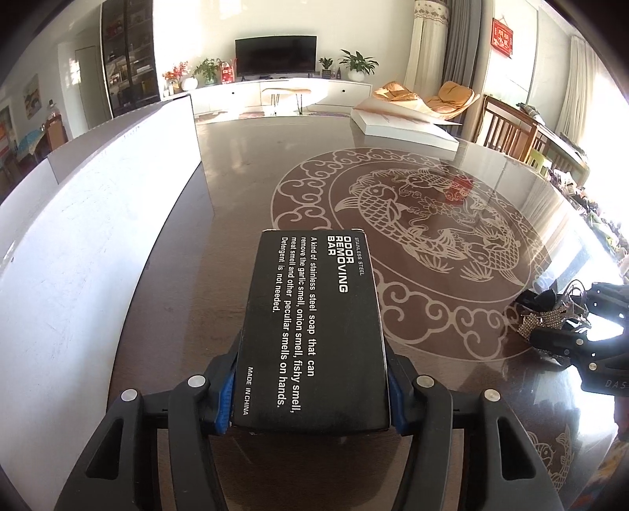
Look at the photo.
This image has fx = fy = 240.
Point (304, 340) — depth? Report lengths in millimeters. approximately 88 millimetres
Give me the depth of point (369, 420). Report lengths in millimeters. approximately 68 millimetres
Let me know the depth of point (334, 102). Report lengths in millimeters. approximately 2163 millimetres
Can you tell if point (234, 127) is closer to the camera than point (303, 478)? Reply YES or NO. NO
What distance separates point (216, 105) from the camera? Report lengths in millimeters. approximately 2083 millimetres
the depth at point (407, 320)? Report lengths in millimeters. approximately 141 millimetres
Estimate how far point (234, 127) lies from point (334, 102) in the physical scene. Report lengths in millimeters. approximately 2428 millimetres
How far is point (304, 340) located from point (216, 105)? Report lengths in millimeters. approximately 2924 millimetres
